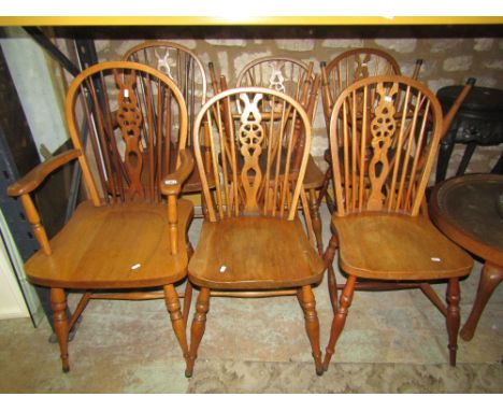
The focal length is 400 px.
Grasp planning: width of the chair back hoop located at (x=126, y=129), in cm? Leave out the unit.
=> 42.2
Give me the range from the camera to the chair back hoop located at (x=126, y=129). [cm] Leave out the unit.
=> 135.4
